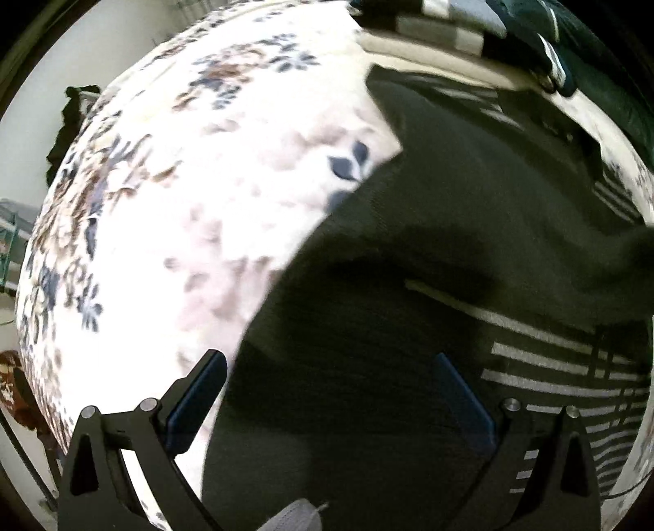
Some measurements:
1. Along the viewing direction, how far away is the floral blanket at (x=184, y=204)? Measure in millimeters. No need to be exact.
189
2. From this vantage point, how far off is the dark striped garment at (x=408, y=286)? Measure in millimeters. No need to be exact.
150
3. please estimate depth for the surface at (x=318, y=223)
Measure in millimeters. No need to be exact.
166
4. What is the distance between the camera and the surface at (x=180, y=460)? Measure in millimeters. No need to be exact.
144
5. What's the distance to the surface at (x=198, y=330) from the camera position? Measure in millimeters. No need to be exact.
166
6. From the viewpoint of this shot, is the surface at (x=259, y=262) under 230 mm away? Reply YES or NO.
YES.
